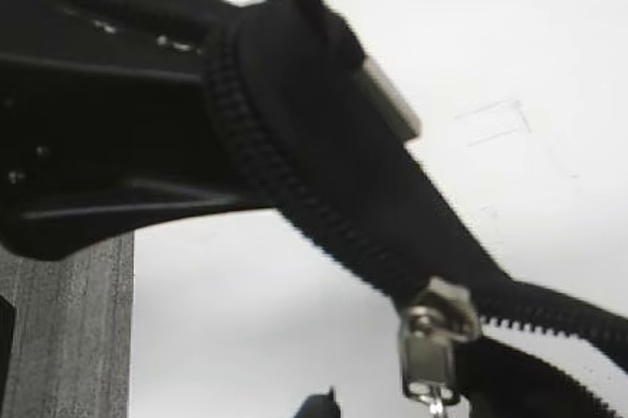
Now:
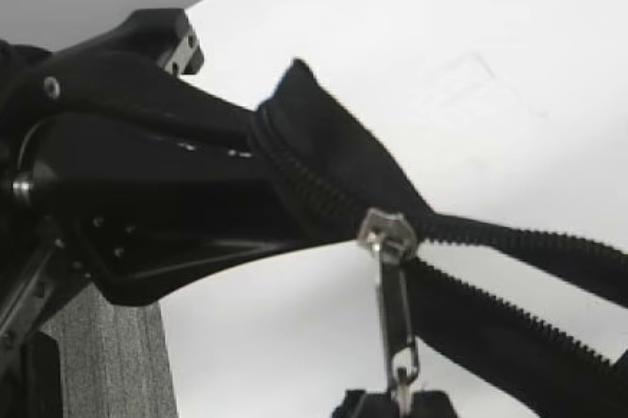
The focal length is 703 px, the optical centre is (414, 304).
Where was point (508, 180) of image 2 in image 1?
[523, 236]
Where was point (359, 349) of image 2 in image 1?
[335, 384]
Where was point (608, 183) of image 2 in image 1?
[627, 260]
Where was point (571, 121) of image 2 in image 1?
[598, 189]
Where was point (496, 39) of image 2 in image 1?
[535, 91]
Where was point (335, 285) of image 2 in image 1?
[322, 310]
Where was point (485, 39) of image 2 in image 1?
[523, 89]
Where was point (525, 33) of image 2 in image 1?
[565, 91]
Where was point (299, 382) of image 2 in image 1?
[264, 407]
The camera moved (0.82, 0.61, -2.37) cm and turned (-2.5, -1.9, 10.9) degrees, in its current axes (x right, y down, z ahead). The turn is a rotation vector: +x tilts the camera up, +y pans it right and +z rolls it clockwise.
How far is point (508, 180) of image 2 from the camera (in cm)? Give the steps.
Same point in image 1: (523, 236)
Lens distortion: small
Without the rotation = (523, 236) rotated by (2.5, 1.9, -10.9) degrees = (530, 183)
Parallax in x = 530 − 508 = 22 px
Pixels from centre = 530 − 414 = 116 px
Depth = (focal length × move right − pixels from centre × move ahead) ÷ parallax = (703 × 0.82 − 116 × (-2.37)) ÷ 22 = (576.46 − (-274.92)) ÷ 22 = 851.38 ÷ 22 = 38.7 cm
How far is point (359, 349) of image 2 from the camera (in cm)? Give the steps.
Same point in image 1: (335, 384)
Lens distortion: small
Without the rotation = (335, 384) rotated by (2.5, 1.9, -10.9) degrees = (372, 364)
Parallax in y = 364 − 349 = 15 px
Pixels from centre = 364 − 304 = 60 px
Depth = (focal length × move down − pixels from centre × move ahead) ÷ parallax = (703 × 0.61 − 60 × (-2.37)) ÷ 15 = (428.83 − (-142.2)) ÷ 15 = 571.03 ÷ 15 = 38.1 cm
